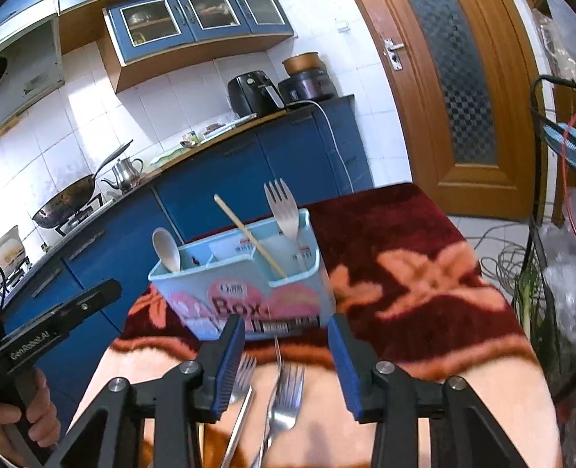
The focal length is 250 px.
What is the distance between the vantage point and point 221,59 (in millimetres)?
1281

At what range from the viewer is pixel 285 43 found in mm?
1368

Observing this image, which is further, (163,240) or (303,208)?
(303,208)

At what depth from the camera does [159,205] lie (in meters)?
0.746

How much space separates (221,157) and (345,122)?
84.3 cm

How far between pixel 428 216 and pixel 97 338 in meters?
0.972

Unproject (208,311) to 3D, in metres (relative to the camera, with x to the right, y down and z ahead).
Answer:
(-0.086, 0.084, 0.255)

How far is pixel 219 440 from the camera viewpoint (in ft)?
0.532

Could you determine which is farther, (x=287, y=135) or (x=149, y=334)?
(x=287, y=135)

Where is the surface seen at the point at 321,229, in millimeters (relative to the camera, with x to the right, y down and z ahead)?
(57, -8, 428)

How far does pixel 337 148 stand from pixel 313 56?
588 millimetres

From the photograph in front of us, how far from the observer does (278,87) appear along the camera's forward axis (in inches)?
52.98

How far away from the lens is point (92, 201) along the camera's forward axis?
2.587ft

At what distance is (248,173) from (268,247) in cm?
75.0

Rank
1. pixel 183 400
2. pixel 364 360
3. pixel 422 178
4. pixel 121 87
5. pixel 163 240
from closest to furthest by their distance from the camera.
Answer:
pixel 183 400 → pixel 364 360 → pixel 163 240 → pixel 121 87 → pixel 422 178

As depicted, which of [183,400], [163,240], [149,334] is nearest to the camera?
[183,400]

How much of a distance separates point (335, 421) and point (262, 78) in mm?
1394

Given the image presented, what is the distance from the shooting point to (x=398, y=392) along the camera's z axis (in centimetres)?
6.0

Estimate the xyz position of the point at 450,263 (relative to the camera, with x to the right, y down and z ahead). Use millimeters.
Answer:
(194, 31, 254)

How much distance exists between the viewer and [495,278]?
2.618 ft

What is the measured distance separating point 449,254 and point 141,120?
139.3cm

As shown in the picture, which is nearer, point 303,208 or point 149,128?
point 303,208

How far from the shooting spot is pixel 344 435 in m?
0.142
